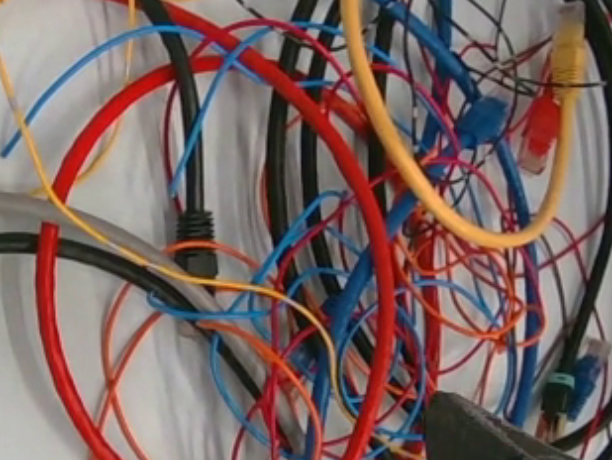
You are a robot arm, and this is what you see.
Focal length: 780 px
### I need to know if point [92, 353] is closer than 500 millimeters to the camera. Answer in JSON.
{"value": true}

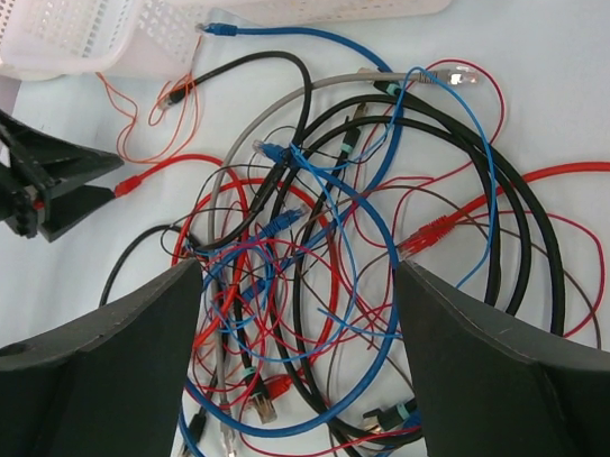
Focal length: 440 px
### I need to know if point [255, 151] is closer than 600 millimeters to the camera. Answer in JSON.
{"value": true}

